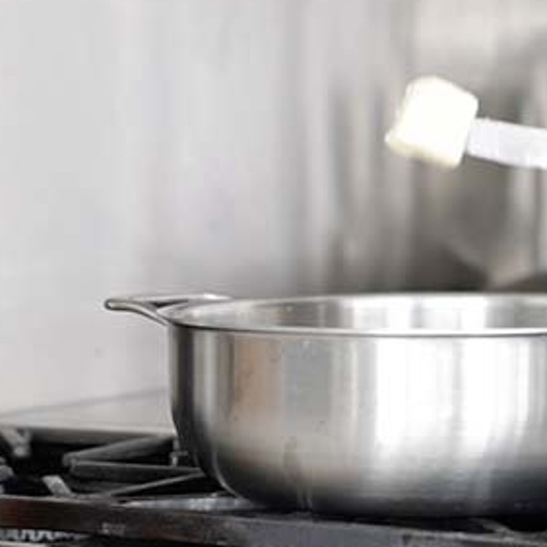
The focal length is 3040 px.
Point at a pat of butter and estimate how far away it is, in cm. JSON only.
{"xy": [433, 121], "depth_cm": 147.5}
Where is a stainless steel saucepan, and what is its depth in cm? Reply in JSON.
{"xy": [445, 394], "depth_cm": 128.2}
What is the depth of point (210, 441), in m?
1.33
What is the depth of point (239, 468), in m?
1.32
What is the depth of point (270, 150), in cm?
201.7
